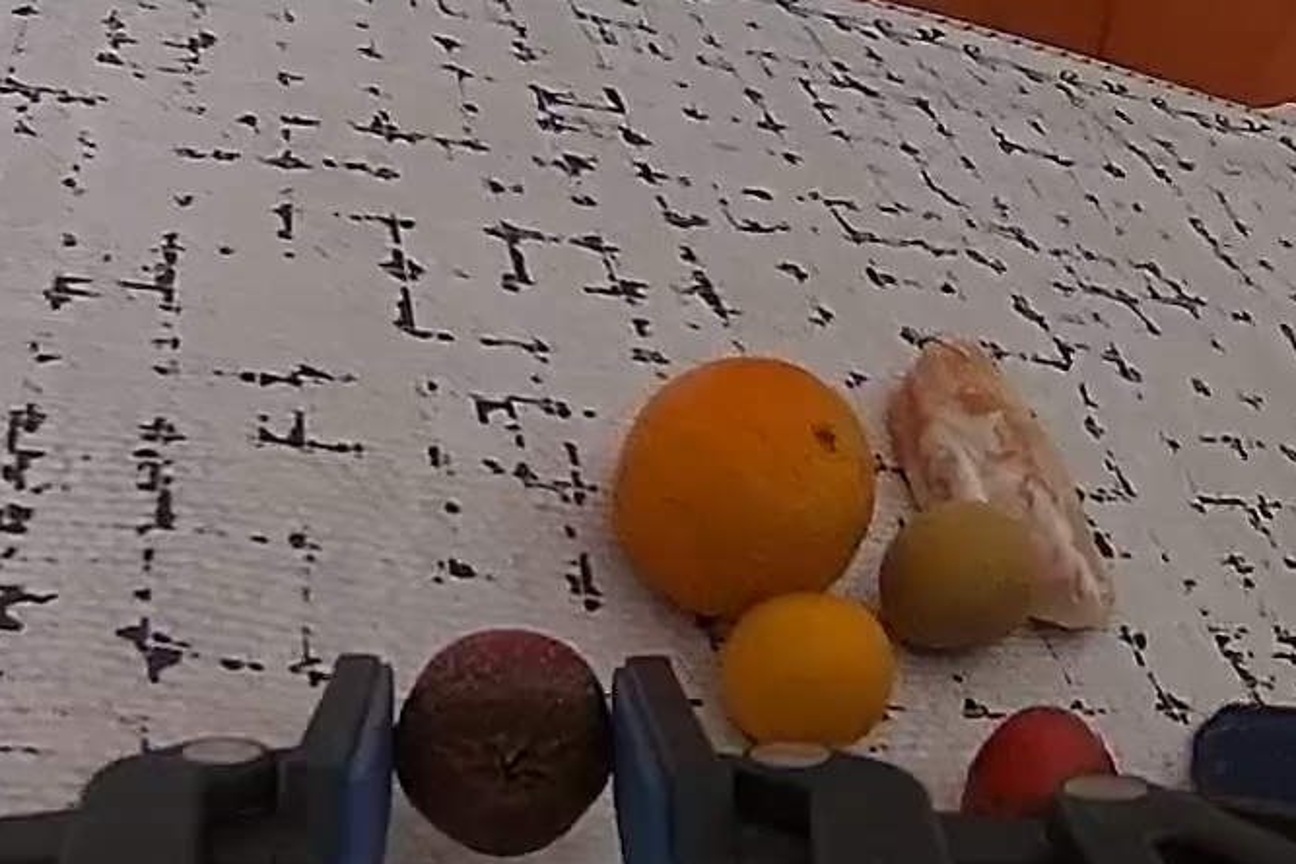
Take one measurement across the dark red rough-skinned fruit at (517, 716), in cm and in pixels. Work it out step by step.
Actual span ≈ 2.3 cm
Opposite edges: (454, 843), (556, 640)
Span in pixels = √((556 - 454)² + (843 - 640)²) = 227 px
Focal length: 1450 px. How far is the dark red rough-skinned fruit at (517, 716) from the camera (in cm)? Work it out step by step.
Distance = focal length · actual span / span in pixels = 1450 · 2.3 / 227 = 14.7 cm
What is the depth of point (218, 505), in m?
0.212
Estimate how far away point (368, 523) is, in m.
0.219
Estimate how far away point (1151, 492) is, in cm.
29.2
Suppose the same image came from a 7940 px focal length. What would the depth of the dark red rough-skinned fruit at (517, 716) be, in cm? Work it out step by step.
Distance = focal length · actual span / span in pixels = 7940 · 2.3 / 227 = 80.4 cm
